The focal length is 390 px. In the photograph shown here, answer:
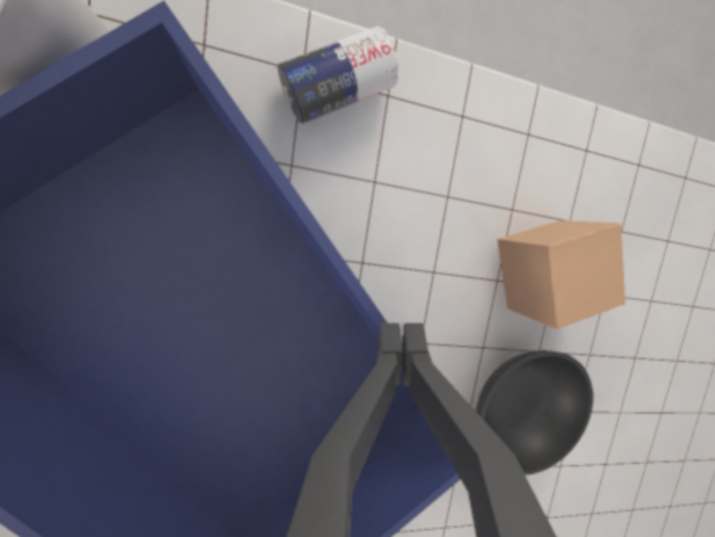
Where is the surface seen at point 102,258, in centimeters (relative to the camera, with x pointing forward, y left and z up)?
(18.5, 11.6, 0.4)

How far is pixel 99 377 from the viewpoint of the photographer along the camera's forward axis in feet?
0.629

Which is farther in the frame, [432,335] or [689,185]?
[689,185]

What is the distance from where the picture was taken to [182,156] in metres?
0.186

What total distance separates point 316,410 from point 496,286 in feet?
0.434

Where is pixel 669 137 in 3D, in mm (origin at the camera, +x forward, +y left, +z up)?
(252, -209, 87)

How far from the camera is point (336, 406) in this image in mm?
222

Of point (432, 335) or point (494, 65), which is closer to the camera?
point (432, 335)

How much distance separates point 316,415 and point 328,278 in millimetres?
80

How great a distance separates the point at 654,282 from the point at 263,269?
0.272m

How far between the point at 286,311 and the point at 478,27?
3.380ft

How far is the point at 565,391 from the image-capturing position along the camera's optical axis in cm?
24.7

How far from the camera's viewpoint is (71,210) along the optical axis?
0.180 m

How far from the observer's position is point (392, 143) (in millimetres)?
210

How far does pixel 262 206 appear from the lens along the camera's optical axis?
19.7 cm

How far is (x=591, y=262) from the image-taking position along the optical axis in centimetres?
19.6

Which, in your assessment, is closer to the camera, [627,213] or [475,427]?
[475,427]
